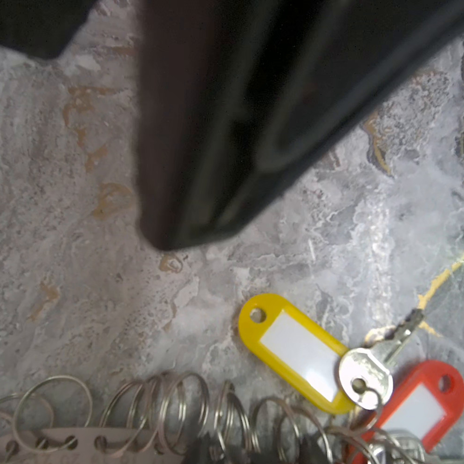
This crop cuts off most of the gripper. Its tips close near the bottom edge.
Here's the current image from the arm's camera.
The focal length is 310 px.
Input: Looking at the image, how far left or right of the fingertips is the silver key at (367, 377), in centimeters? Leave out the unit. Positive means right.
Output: 4.1
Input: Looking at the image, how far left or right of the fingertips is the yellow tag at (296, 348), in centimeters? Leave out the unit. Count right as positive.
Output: 1.6
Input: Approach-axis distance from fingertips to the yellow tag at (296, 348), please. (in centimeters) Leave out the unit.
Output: 2.7
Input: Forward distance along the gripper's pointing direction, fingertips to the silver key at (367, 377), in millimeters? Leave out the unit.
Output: 22
